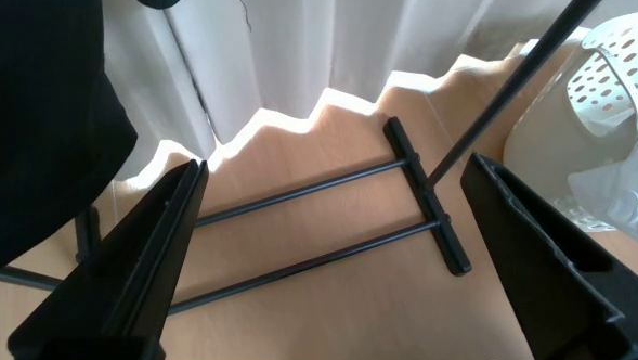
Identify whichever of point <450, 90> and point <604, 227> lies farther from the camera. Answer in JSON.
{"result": "point <450, 90>"}
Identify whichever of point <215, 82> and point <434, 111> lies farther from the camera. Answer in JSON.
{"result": "point <434, 111>"}
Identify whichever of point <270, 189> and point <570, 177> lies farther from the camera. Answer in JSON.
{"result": "point <270, 189>"}
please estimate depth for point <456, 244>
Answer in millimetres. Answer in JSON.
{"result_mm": 779}
